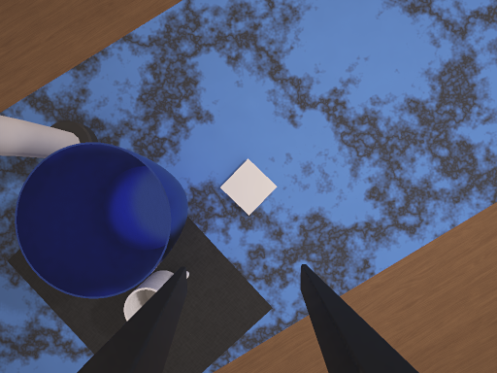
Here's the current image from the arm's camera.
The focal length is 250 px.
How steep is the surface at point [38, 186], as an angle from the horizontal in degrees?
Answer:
88
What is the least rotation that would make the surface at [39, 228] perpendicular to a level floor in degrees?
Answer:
3
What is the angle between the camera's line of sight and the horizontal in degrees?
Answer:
89
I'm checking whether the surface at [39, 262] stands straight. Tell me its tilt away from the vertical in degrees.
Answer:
1
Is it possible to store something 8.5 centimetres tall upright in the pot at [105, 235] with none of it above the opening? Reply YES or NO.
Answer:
YES
